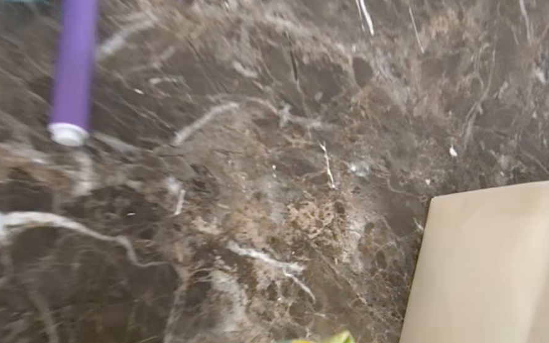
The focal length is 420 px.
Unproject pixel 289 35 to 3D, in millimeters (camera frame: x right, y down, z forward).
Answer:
(6, -69, 253)

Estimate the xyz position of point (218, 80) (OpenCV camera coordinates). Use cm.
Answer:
(-3.1, -4.3, 22.4)

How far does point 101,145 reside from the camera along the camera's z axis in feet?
0.607

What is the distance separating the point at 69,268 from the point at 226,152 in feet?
0.313

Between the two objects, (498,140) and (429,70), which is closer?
(429,70)

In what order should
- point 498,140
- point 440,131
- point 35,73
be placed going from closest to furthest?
1. point 35,73
2. point 440,131
3. point 498,140

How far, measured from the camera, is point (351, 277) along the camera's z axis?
0.815 feet

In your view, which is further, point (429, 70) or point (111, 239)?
point (429, 70)

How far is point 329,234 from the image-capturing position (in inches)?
9.66

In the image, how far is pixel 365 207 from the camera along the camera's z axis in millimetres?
262

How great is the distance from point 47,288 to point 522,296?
0.711 feet

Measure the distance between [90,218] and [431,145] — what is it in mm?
223

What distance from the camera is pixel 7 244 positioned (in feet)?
0.511

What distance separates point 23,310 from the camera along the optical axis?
0.504ft

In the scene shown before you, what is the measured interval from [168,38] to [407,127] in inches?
6.32

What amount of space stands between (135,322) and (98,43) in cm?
12.3

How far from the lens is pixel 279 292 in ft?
0.726

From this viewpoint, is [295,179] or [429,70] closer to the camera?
[295,179]

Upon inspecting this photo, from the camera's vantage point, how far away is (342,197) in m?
0.254

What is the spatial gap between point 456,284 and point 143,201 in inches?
6.95

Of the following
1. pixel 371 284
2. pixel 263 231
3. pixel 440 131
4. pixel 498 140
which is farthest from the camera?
pixel 498 140

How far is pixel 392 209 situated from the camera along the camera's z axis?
0.274 m

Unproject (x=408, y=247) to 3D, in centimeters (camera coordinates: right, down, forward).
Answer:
(8.2, 4.7, 27.6)
